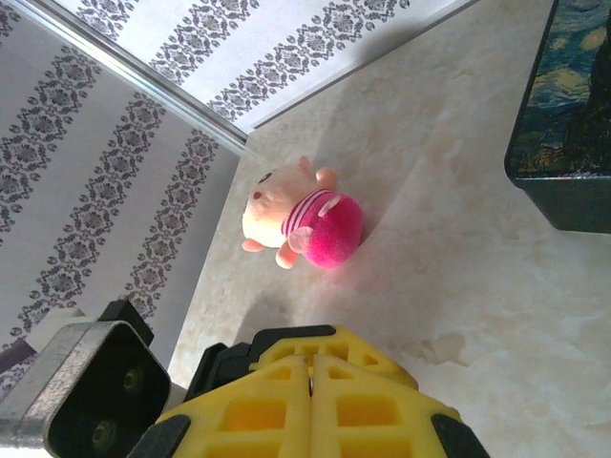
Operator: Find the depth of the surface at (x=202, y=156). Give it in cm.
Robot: I'd estimate 83.7 centimetres.
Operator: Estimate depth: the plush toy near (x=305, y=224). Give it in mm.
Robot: About 411 millimetres from the camera.
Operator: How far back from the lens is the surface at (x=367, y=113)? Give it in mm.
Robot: Roughly 541 millimetres.
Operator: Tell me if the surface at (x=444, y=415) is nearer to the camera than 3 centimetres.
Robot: nope
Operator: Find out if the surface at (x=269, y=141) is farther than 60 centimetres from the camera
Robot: yep
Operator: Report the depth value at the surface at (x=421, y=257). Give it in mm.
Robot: Its depth is about 368 millimetres.
